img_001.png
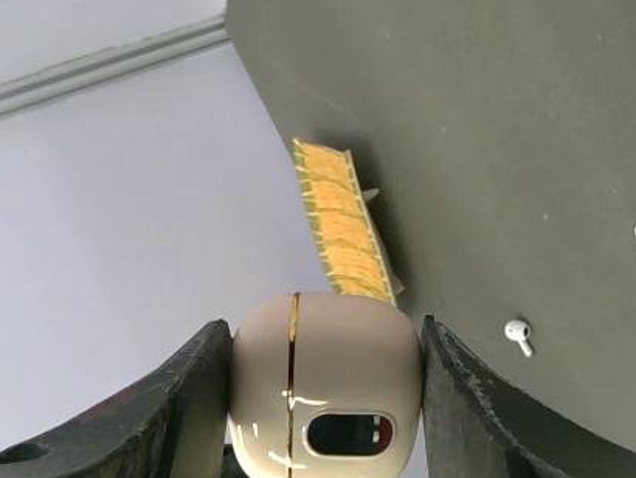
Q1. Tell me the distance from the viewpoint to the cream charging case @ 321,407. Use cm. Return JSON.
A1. {"estimate_cm": 13.3}

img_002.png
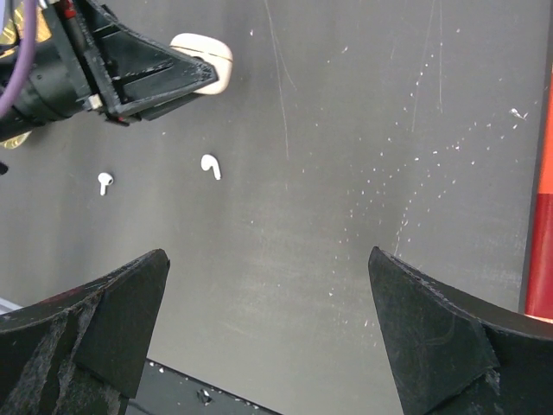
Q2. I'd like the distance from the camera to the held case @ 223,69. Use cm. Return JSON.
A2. {"estimate_cm": 28.0}

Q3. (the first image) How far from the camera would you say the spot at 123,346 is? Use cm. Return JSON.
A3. {"estimate_cm": 74.0}

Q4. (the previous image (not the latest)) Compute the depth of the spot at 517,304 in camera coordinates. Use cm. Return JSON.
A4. {"estimate_cm": 44.9}

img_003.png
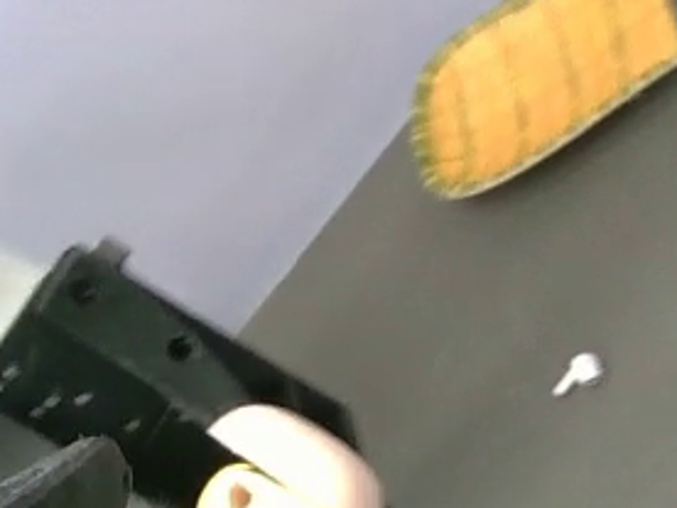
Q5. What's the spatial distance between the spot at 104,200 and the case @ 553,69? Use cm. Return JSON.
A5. {"estimate_cm": 36.1}

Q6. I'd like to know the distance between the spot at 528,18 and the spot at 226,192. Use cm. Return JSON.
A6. {"estimate_cm": 28.4}

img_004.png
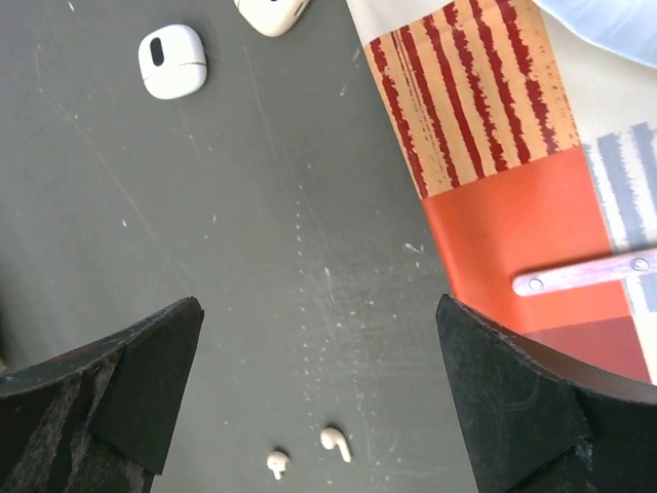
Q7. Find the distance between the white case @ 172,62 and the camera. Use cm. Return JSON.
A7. {"estimate_cm": 27.2}

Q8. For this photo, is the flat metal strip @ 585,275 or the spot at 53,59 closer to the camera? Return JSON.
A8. {"estimate": "flat metal strip @ 585,275"}

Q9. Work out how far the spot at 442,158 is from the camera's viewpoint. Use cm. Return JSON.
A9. {"estimate_cm": 22.2}

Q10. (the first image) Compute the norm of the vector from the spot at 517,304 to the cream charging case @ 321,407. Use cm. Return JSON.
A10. {"estimate_cm": 34.9}

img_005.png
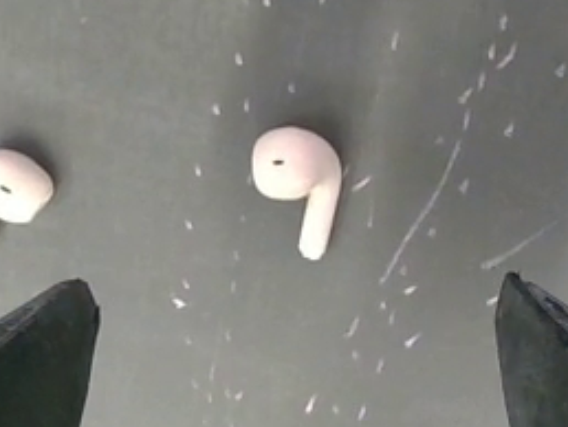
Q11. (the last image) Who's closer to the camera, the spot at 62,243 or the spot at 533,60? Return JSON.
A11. {"estimate": "spot at 533,60"}

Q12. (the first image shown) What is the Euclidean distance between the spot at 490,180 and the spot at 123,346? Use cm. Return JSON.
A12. {"estimate_cm": 50.8}

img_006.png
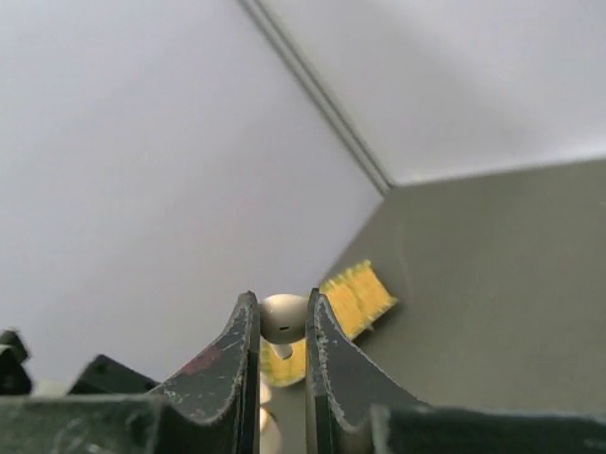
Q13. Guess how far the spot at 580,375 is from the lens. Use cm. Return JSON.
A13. {"estimate_cm": 42.0}

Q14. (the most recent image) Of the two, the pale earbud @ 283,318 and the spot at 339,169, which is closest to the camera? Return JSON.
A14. {"estimate": "pale earbud @ 283,318"}

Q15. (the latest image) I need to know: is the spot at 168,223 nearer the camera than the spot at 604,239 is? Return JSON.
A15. {"estimate": false}

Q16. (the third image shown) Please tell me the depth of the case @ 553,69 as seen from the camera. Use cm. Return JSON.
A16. {"estimate_cm": 70.3}

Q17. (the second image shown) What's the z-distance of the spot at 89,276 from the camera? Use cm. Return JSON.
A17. {"estimate_cm": 47.6}

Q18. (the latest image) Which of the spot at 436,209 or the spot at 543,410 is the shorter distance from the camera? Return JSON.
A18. {"estimate": "spot at 543,410"}

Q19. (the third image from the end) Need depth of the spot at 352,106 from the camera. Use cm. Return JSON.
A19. {"estimate_cm": 24.7}

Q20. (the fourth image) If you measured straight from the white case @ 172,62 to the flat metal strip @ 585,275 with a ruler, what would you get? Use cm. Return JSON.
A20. {"estimate_cm": 28.5}

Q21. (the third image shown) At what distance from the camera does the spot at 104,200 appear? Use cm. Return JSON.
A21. {"estimate_cm": 78.3}

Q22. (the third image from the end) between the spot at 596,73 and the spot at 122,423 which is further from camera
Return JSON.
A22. {"estimate": "spot at 596,73"}

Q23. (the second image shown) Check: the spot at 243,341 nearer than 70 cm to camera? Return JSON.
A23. {"estimate": true}

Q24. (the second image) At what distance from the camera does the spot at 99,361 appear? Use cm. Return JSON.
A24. {"estimate_cm": 9.1}

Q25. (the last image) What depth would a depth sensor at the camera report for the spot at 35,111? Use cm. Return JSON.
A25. {"estimate_cm": 66.3}

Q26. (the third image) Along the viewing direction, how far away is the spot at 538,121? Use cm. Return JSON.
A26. {"estimate_cm": 69.2}

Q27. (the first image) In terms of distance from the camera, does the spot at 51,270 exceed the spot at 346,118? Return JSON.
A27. {"estimate": true}

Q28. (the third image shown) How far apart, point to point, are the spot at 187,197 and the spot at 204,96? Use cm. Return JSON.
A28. {"estimate_cm": 8.5}

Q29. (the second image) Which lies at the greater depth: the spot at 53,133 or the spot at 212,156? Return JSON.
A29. {"estimate": "spot at 53,133"}

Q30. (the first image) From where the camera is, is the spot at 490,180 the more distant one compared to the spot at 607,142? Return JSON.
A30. {"estimate": true}

